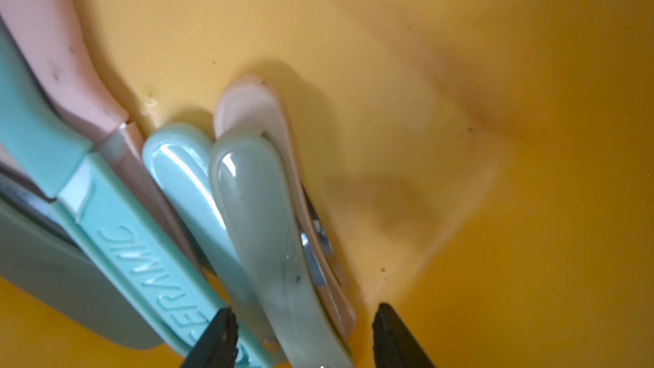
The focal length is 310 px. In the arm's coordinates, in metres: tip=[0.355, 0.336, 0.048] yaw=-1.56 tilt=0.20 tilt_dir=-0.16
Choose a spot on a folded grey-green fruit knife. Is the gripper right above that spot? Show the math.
Folded grey-green fruit knife: pixel (273, 243)
Going straight down, the gripper lands at: (301, 311)
Error right in the picture ≈ -0.009 m
Error up in the picture ≈ 0.024 m
Picture right, in the arm's axes = (cos(yaw), sin(yaw)) = (cos(-1.56), sin(-1.56)) = (0.011, -1.000)
Picture up, in the arm's axes = (-sin(yaw), cos(yaw)) = (1.000, 0.011)
Move = error right * picture right + error up * picture up = -0.009 * (0.011, -1.000) + 0.024 * (1.000, 0.011) = (0.024, 0.009) m
Target = tip + move = (0.355, 0.336) + (0.024, 0.009) = (0.379, 0.345) m
Distance to move = sqrt(0.024^2 + 0.009^2) = 0.026 m
Lined up (within 0.02 m)? 0.026 >= 0.02, so no
